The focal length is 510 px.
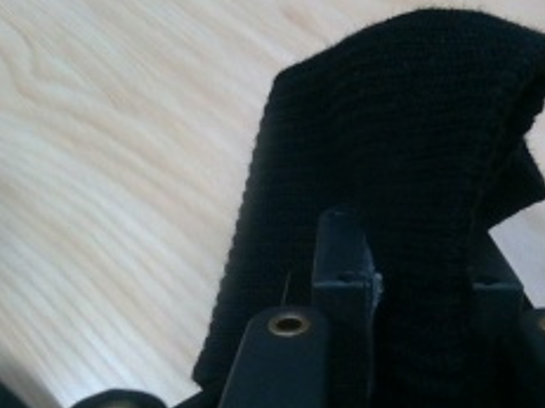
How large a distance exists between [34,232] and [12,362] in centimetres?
5.3

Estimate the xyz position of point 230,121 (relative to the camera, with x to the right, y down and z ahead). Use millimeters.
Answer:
(-18, -36, 233)

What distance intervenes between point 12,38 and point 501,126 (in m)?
0.287

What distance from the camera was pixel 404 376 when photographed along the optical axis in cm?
7.4

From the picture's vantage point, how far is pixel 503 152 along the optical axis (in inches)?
3.09

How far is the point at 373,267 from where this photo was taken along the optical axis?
3.15 inches

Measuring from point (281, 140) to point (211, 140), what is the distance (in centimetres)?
13.1

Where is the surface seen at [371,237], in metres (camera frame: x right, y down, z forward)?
(0.016, 0.005, 0.082)

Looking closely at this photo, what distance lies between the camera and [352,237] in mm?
86

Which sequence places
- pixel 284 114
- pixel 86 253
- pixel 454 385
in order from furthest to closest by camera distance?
pixel 86 253, pixel 284 114, pixel 454 385

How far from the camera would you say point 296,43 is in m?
0.251

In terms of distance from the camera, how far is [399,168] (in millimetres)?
81

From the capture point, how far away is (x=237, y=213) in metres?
0.207

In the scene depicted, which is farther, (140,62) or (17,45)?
(17,45)

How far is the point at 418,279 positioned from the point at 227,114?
17.3 cm

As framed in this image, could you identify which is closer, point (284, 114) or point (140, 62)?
point (284, 114)

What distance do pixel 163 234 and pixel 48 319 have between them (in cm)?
5.1

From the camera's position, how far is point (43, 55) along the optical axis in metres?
0.282

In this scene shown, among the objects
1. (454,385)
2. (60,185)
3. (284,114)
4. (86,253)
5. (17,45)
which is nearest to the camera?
(454,385)

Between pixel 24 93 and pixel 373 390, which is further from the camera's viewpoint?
pixel 24 93

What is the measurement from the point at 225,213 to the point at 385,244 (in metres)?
0.133

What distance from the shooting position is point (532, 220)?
0.583ft

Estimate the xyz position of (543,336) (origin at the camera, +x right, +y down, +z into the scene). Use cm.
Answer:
(3.7, 1.8, 6.5)
